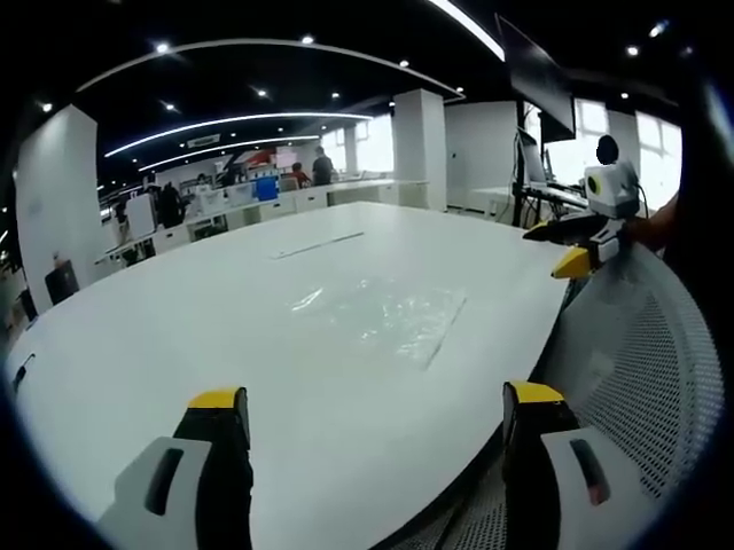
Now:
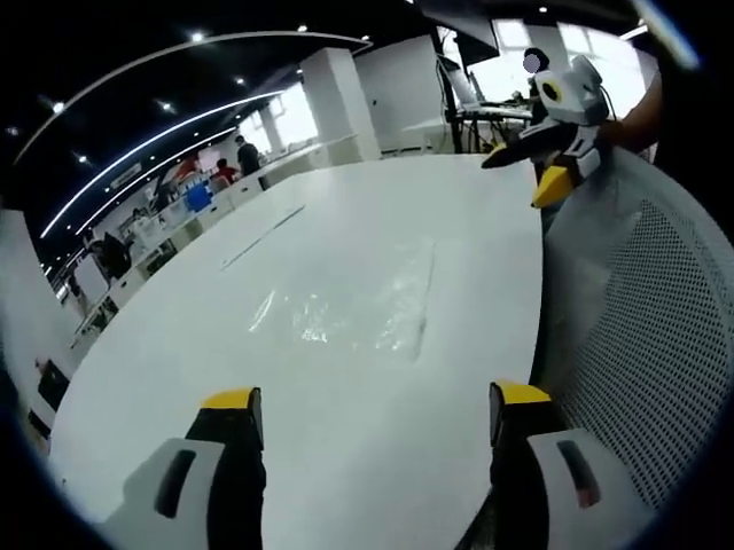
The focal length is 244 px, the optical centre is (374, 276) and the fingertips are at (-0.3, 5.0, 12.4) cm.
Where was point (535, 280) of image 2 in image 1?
[539, 341]
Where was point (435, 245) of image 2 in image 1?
[466, 299]
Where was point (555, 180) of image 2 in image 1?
[575, 258]
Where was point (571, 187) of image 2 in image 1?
[589, 268]
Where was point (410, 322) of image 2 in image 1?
[431, 343]
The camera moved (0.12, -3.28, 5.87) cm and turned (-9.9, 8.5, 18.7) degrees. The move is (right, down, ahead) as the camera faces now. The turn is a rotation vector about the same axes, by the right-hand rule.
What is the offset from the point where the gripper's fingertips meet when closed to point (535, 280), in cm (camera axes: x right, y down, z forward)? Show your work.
Same point in image 1: (539, 341)
Lens distortion: too large to triangulate
Estimated depth ≈ 23.6 cm
Right of the camera ≈ 18.5 cm
Down from the camera ≈ 0.5 cm
Offset = (right, down, depth) - fingertips = (18.5, 0.5, 23.6) - (-0.3, 5.0, 12.4) = (18.8, -4.5, 11.2) cm
Would closing now pinch that exact spot? no
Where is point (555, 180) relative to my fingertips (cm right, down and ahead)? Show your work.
Same point in image 1: (575, 258)
Lens distortion: too large to triangulate
Estimated depth ≈ 15.9 cm
Right of the camera ≈ 16.1 cm
Down from the camera ≈ -8.5 cm
Offset = (right, down, depth) - fingertips = (16.1, -8.5, 15.9) - (-0.3, 5.0, 12.4) = (16.4, -13.5, 3.5) cm
Would closing now pinch that exact spot? no
